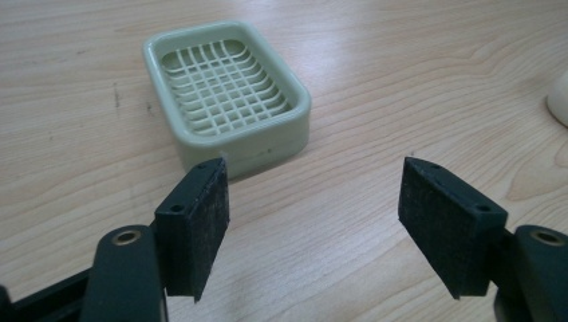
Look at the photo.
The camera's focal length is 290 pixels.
What depth would a depth sensor at the camera report for the spot at pixel x=362, y=87? A rough figure will do.
Answer: Maybe 24cm.
From where the camera sits, does the spot at pixel x=256, y=255 lie nearer than the spot at pixel x=133, y=42?
Answer: Yes
Order the spot at pixel x=361, y=112 and the spot at pixel x=300, y=22 by distance to the camera: which is closest?
Answer: It's the spot at pixel x=361, y=112.
What's the depth to the spot at pixel x=415, y=282? A rough figure will do.
Answer: Roughly 15cm.
